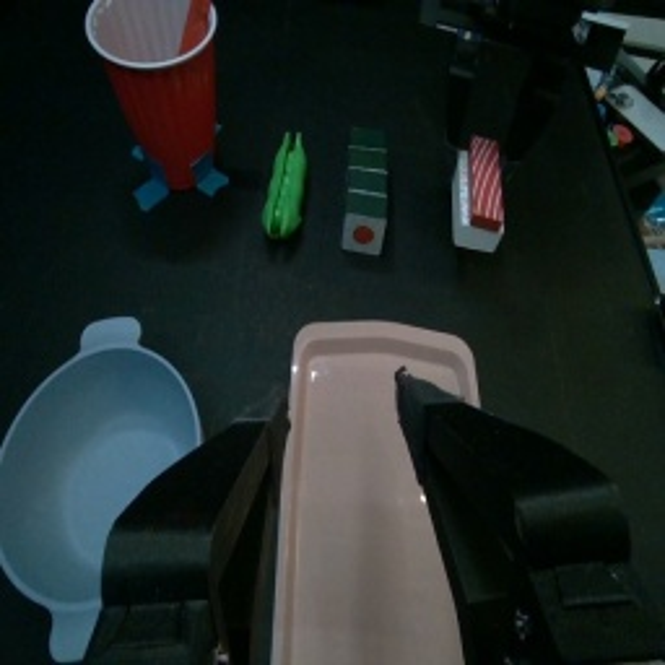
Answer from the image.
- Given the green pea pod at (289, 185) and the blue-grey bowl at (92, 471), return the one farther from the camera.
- The green pea pod.
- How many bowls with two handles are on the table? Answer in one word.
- One
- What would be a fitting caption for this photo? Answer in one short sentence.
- A gripper hovers over a tray on a dark table, with a bowl, a cup and toy food nearby.
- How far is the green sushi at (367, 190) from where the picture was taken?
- ~36.3 centimeters.
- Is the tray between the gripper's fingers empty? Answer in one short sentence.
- Yes, the tray is empty.
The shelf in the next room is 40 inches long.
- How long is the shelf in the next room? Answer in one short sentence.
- The shelf in the next room is 40 inches long.
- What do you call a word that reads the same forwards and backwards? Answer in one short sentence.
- It is called a palindrome.
